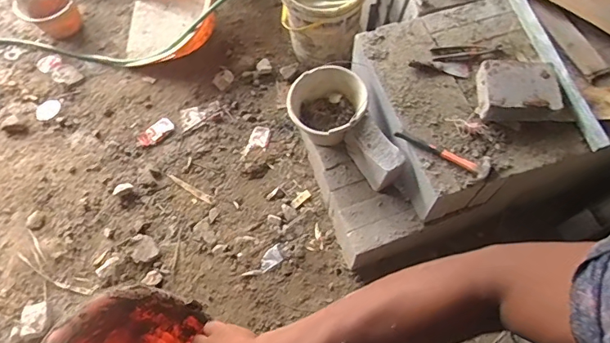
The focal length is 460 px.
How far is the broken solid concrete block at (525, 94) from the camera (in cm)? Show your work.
Edge pixels: (474, 111), (572, 111)
Physical span: about 27.6 cm
Span in pixels = 572 - 474 = 98 px
Depth = focal length * physical span / span in pixels = 460 * 27.6 / 98 = 129.6 cm
